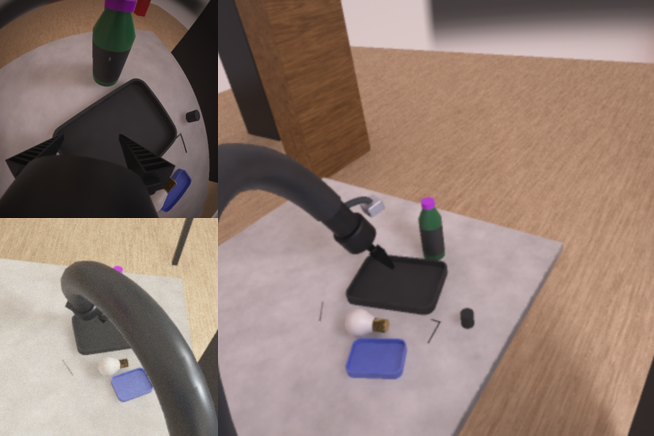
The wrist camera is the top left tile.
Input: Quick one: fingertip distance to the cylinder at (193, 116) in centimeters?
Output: 22.4
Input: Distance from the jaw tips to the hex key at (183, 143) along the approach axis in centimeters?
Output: 2.8
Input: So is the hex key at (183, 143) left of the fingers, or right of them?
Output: right
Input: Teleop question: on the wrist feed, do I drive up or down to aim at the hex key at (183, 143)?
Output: down
